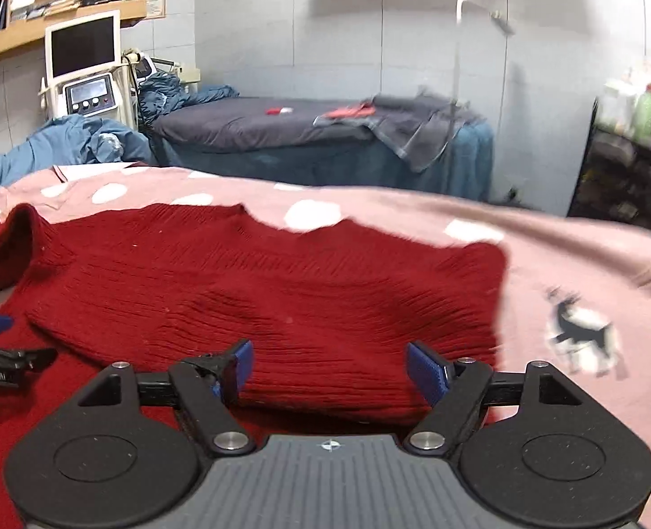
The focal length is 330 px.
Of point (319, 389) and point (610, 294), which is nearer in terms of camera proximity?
point (319, 389)

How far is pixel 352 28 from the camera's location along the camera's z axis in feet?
4.20

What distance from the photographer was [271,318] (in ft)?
0.70

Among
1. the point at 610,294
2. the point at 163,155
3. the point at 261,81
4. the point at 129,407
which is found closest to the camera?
the point at 129,407

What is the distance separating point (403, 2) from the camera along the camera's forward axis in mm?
1071

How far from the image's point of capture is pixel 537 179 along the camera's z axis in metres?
1.08

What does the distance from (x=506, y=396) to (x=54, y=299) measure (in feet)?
1.11

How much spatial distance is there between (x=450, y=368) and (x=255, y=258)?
232mm

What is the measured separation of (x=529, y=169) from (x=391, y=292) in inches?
47.96

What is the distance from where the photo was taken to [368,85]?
1.38 meters

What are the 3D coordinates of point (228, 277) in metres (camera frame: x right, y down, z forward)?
(-0.075, 0.010, 0.249)

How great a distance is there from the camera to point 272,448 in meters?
0.05

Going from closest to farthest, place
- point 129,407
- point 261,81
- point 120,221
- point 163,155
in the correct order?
point 129,407, point 120,221, point 163,155, point 261,81

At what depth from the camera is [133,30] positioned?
5.197 ft

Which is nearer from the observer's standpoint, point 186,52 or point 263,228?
point 263,228

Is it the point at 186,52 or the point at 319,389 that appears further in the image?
the point at 186,52

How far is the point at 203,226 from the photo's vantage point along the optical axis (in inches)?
13.89

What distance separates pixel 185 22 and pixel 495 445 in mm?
2808

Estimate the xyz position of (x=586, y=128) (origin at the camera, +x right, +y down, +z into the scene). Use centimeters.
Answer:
(96.0, -50.1, 86.4)

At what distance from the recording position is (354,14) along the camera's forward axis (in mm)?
1234

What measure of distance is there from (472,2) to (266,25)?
1187 millimetres

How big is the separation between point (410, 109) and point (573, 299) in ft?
2.35

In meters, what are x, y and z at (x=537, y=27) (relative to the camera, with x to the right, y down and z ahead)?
(0.781, -0.880, 0.803)
